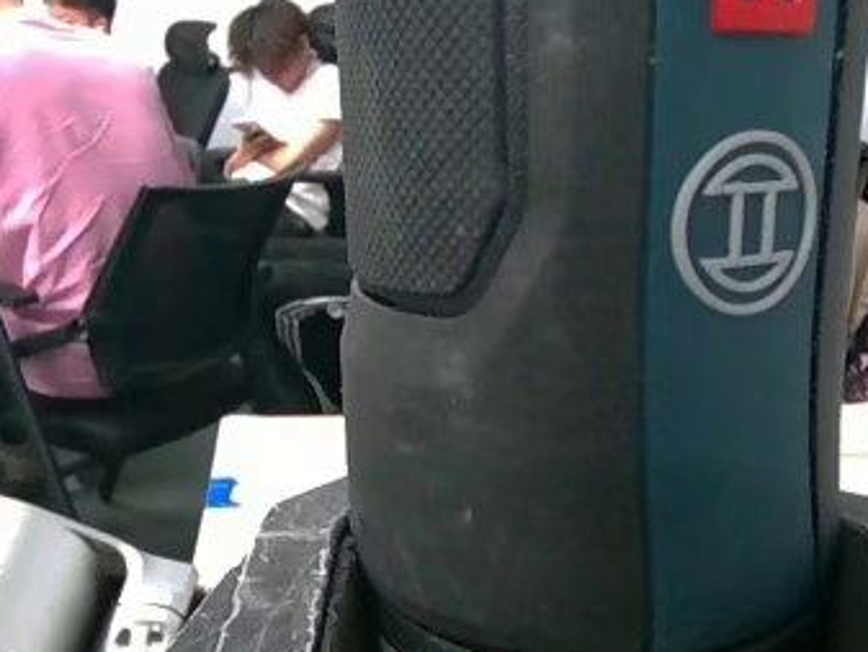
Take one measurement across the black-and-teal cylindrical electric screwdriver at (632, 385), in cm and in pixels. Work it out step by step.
Physical size ≈ 3.5 cm
Endpoints: (346, 385), (840, 385)
Size in the image = 840 - 346 = 494 px
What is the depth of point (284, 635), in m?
0.07
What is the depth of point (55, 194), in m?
1.46
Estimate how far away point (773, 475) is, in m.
0.07
